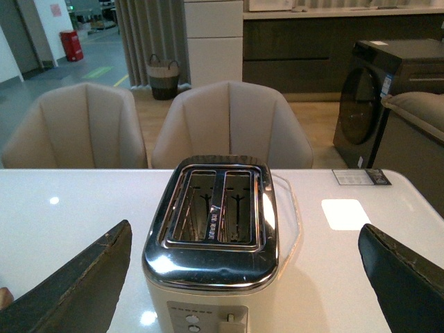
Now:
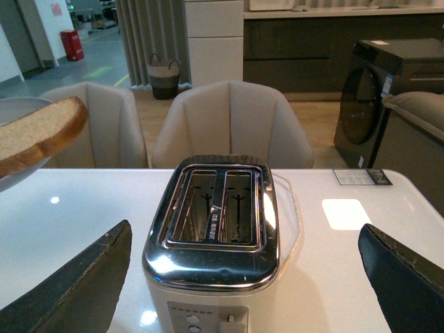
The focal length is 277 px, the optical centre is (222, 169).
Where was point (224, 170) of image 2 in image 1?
[223, 170]
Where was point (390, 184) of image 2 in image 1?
[389, 184]
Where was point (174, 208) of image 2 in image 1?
[174, 208]
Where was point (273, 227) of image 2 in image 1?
[272, 227]
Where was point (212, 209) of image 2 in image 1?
[212, 209]
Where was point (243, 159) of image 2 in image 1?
[242, 160]
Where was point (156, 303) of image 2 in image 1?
[156, 303]
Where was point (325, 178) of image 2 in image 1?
[324, 178]
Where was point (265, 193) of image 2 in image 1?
[264, 193]
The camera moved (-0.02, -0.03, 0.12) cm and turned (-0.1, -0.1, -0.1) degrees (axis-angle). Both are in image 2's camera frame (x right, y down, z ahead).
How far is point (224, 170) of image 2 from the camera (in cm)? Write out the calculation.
In image 1: (223, 170)
Lens distortion: small
With the camera's turn undone = (223, 170) rotated by (0.1, 0.1, 0.1) degrees = (223, 170)
Parallax in x = 223 − 224 = -1 px, too small to triangulate
Depth ≈ 42.7 cm
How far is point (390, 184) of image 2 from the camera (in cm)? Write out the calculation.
In image 1: (389, 184)
Lens distortion: small
With the camera's turn undone = (389, 184) rotated by (0.1, 0.1, 0.1) degrees = (390, 184)
Parallax in x = 390 − 390 = 0 px, too small to triangulate
Depth ≈ 70.5 cm
